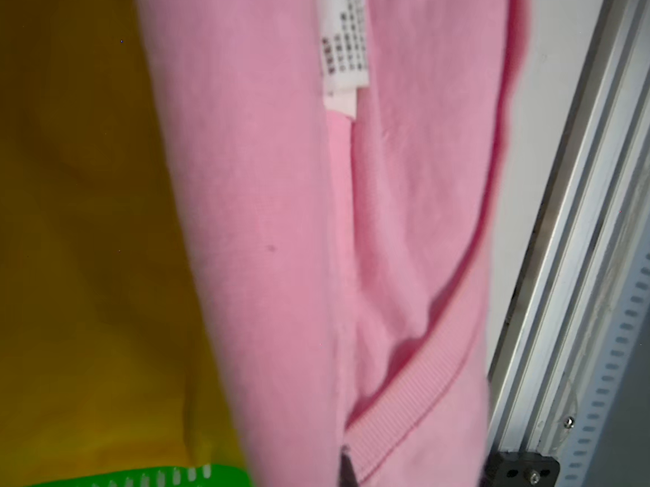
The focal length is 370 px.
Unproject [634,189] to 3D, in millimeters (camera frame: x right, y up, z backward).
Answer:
(231, 37, -285)

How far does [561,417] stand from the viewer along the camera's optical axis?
30.4 cm

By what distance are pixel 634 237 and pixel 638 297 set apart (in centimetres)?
5.1

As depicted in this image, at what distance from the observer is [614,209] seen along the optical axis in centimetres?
28.2

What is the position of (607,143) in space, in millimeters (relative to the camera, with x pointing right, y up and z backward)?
(198, 66, -269)

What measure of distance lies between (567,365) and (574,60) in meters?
0.209

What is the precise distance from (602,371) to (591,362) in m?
0.018

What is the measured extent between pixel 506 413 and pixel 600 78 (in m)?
0.232

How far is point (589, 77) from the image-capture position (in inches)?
9.91

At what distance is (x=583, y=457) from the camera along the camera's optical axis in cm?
30.0

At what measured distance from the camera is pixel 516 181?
24.8 cm

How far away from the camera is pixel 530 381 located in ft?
0.944

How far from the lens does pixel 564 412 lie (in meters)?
0.304

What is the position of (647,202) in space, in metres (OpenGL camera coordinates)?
(0.247, 0.029, -0.291)

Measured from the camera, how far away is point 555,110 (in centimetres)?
24.7

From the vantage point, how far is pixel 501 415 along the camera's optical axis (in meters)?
0.283

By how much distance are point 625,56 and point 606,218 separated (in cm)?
10.4
